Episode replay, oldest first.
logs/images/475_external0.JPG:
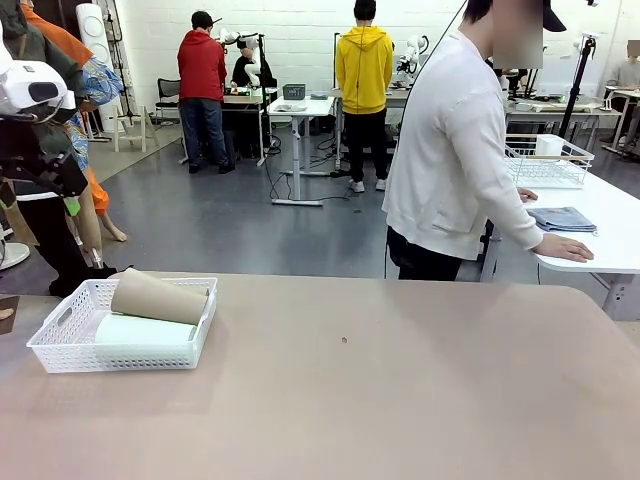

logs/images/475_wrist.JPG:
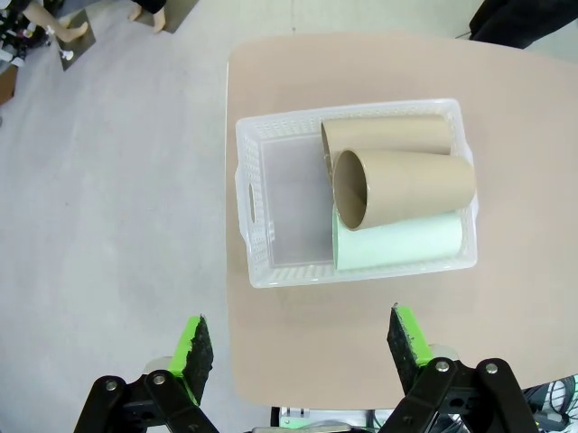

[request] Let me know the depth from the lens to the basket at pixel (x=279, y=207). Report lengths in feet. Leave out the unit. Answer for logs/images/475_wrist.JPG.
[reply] 1.5
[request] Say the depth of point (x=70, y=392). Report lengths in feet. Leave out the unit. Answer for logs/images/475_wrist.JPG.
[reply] 4.9
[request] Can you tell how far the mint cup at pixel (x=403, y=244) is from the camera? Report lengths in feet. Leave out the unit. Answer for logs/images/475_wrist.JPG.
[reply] 1.2
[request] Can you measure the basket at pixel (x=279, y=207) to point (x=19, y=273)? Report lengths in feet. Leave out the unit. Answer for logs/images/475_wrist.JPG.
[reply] 6.5
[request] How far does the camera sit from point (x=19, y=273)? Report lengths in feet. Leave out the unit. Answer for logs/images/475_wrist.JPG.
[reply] 5.0
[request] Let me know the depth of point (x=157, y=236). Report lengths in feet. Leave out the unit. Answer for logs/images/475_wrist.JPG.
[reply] 4.5
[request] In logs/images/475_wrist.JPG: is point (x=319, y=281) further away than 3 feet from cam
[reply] no
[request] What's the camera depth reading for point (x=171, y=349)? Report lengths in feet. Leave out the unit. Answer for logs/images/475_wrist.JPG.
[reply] 4.5
